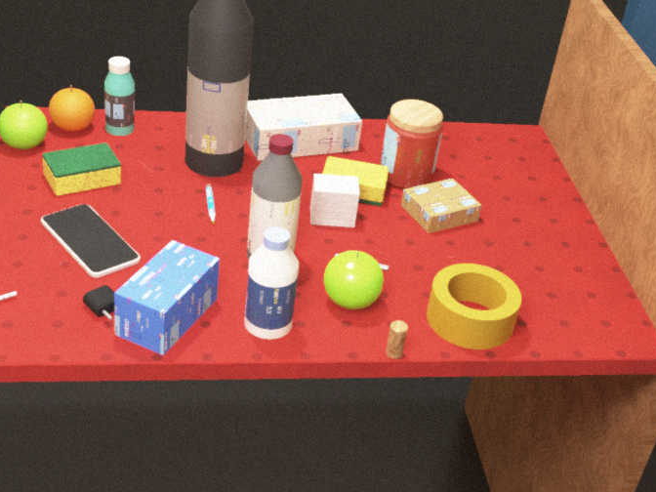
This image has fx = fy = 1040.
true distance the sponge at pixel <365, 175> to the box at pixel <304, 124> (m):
0.14
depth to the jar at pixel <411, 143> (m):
1.51
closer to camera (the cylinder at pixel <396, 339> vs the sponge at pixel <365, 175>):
cylinder
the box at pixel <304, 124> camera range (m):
1.58
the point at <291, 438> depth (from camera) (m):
2.08
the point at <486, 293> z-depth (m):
1.35
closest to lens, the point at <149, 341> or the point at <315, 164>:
point at <149, 341>
